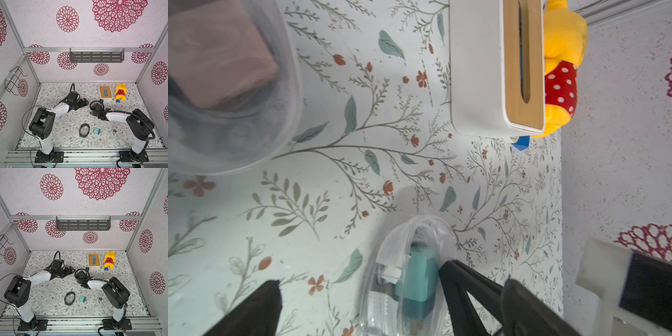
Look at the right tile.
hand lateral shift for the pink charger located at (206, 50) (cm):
8.0 to the left
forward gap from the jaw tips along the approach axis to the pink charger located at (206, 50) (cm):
4.4
